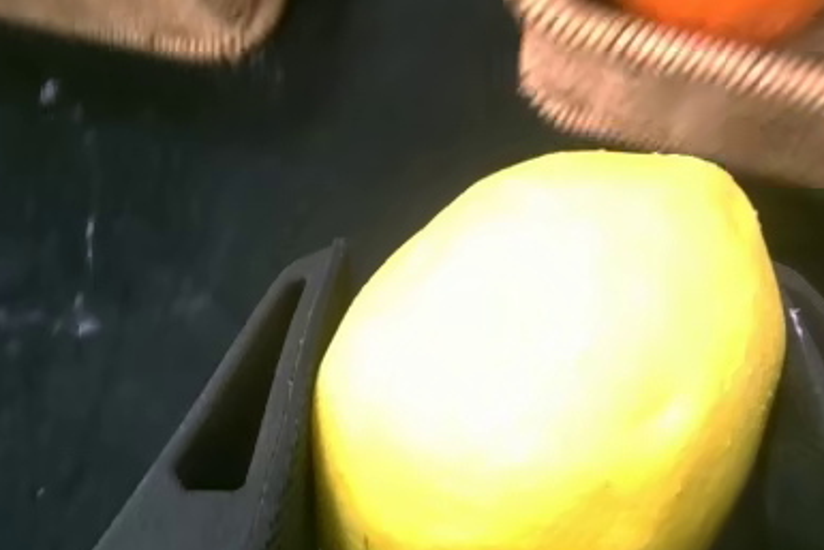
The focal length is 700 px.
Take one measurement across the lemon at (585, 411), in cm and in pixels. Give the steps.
Physical span ~ 6.0 cm
Edges: (315, 411), (767, 411)
Span in the image = 767 - 315 = 452 px
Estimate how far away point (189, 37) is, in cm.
23.7
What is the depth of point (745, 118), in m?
0.188
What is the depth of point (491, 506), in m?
0.077
